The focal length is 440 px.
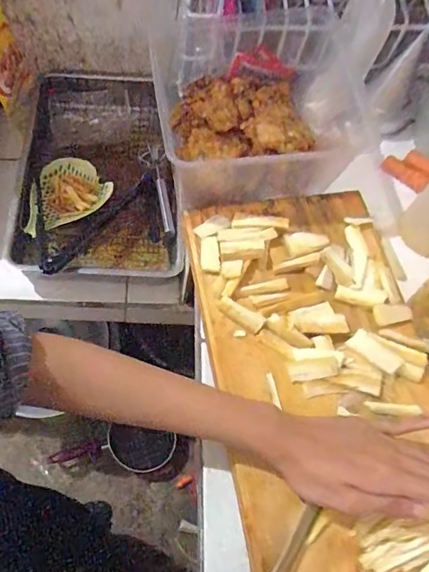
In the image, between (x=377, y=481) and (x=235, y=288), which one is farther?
(x=235, y=288)

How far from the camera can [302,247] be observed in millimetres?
476

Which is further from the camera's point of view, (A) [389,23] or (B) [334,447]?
(A) [389,23]

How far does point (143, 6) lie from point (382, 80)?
1.411ft

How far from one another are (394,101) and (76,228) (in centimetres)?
45.2

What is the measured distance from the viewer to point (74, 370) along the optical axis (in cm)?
30.7

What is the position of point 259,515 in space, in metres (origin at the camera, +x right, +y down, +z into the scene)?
(0.029, 0.188, 0.353)

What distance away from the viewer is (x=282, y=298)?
448mm

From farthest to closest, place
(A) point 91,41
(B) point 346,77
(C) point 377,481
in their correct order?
(A) point 91,41 → (B) point 346,77 → (C) point 377,481

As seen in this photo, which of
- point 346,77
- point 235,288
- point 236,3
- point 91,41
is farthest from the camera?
point 91,41

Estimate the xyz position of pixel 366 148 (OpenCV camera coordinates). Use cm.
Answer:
(16.4, -15.8, 60.3)

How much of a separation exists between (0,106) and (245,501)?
2.470 ft

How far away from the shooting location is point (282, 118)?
1.746 ft

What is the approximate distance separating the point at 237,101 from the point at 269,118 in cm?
6.0

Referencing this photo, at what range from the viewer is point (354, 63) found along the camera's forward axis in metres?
0.574

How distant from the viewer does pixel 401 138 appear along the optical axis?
61.0 centimetres

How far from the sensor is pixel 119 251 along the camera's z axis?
0.709 meters

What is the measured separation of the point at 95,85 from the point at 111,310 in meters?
0.442

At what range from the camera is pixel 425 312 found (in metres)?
0.464

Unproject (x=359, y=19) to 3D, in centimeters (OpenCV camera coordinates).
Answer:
(13.8, -28.1, 55.3)

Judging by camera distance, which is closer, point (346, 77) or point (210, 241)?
point (210, 241)

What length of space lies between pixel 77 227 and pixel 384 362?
1.587 ft

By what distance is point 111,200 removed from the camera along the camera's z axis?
0.702 m
